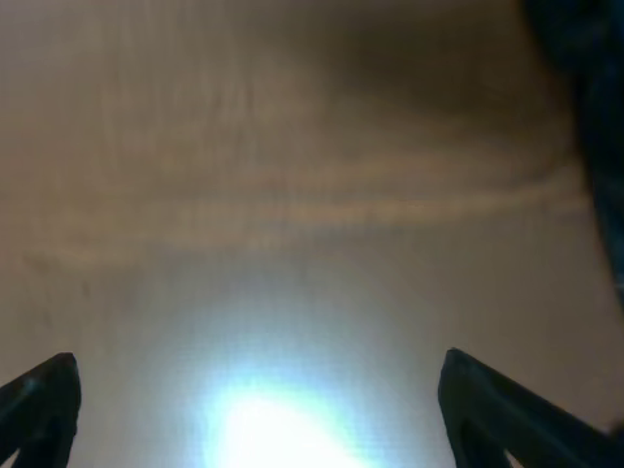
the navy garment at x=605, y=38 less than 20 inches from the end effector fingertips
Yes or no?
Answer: Yes.
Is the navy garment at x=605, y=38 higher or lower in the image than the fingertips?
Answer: Higher.
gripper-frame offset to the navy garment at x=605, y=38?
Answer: Right 7.2 inches, then up 2.9 inches, then forward 6.7 inches.
